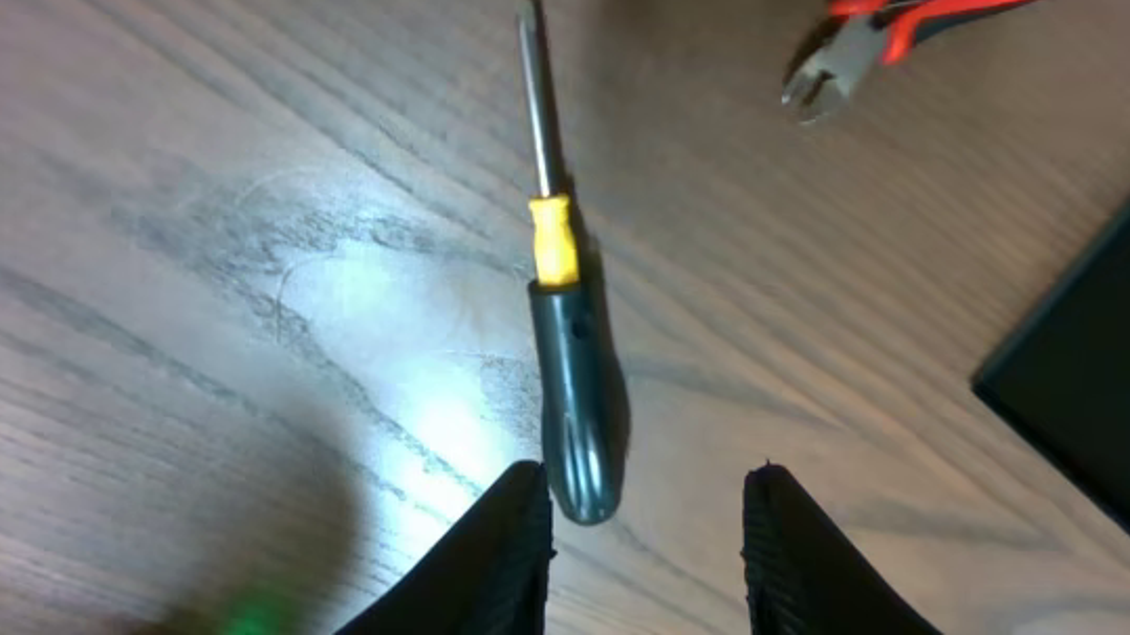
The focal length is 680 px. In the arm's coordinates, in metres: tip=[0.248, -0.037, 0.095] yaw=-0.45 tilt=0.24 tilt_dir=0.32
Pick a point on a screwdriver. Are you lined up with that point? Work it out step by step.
Screwdriver: at (571, 344)
Where the gripper would land: (590, 287)
Error right in the image ≈ -0.005 m
Error up in the image ≈ -0.015 m
Image right, in the arm's axes = (cos(yaw), sin(yaw)) = (cos(-0.45), sin(-0.45)) = (0.900, -0.435)
Image up, in the arm's axes = (-sin(yaw), cos(yaw)) = (0.435, 0.900)
Move = error right × image right + error up × image up = -0.005 × (0.900, -0.435) + (-0.015) × (0.435, 0.900) = (-0.011, -0.011) m
Goal = tip + move = (0.248, -0.037) + (-0.011, -0.011) = (0.237, -0.048) m
Distance to move = √((-0.011)² + (-0.011)²) = 0.016 m
Lined up (within 0.02 m)? 0.016 < 0.02, so yes
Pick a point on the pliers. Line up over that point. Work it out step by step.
Pliers: at (873, 28)
Where the gripper would land: (590, 287)
Error right in the image ≈ 0.076 m
Error up in the image ≈ 0.067 m
Image right, in the arm's axes = (cos(yaw), sin(yaw)) = (cos(-0.45), sin(-0.45)) = (0.900, -0.435)
Image up, in the arm's axes = (-sin(yaw), cos(yaw)) = (0.435, 0.900)
Move = error right × image right + error up × image up = 0.076 × (0.900, -0.435) + 0.067 × (0.435, 0.900) = (0.098, 0.027) m
Goal = tip + move = (0.248, -0.037) + (0.098, 0.027) = (0.346, -0.010) m
Distance to move = √(0.098² + 0.027²) = 0.102 m
Lined up to begin with (within 0.02 m)? 0.102 ≥ 0.02, so no
